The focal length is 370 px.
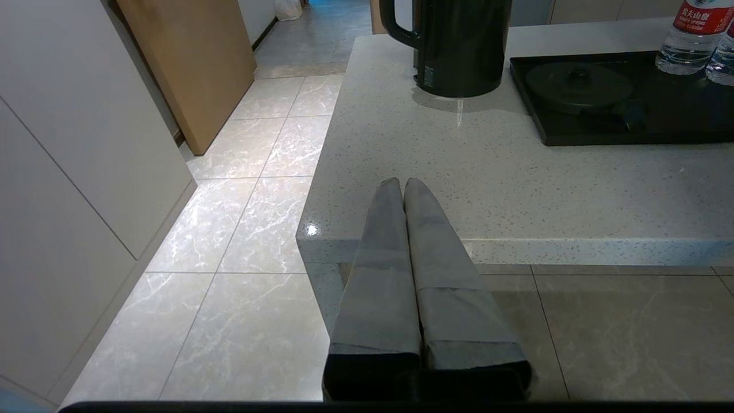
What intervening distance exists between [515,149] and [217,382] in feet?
3.717

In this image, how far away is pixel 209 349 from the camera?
1.237 metres

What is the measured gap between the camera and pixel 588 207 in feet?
1.316

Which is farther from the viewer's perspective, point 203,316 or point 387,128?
point 203,316

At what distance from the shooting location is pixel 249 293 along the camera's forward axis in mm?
1356

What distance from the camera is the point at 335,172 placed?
480 millimetres

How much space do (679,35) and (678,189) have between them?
0.916 ft

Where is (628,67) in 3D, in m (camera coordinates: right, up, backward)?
(0.407, 0.224, -0.565)

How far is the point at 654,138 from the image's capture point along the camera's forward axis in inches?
17.53

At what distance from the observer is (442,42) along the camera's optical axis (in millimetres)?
515

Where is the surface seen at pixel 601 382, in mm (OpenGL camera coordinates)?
(648, -464, -1002)

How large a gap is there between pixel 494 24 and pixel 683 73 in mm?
302

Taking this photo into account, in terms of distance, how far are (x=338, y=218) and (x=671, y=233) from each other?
34.2 cm

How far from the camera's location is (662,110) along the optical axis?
1.584ft

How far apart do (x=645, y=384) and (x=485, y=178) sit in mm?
954

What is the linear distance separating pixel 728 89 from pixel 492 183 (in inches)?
14.86

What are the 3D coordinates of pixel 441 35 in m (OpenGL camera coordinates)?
(0.107, 0.245, -0.511)

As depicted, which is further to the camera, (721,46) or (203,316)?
(203,316)

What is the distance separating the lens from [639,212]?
388mm

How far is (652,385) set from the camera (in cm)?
98.1

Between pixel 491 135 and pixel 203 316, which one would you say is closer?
pixel 491 135
